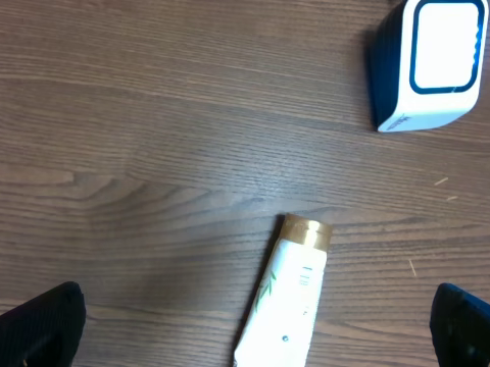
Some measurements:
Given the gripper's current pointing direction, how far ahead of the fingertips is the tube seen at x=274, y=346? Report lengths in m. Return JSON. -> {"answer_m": 0.133}
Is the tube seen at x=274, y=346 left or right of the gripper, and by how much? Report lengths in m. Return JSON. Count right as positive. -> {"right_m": 0.019}
